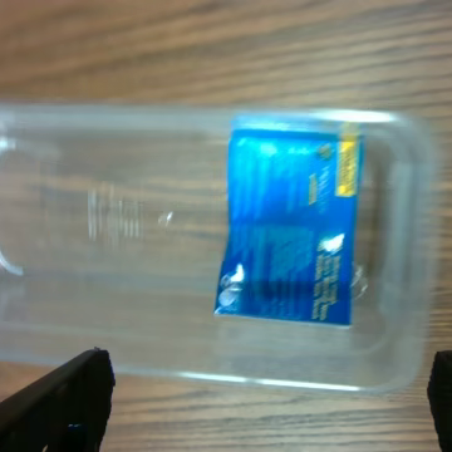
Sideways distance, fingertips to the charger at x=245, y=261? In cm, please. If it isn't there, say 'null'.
null

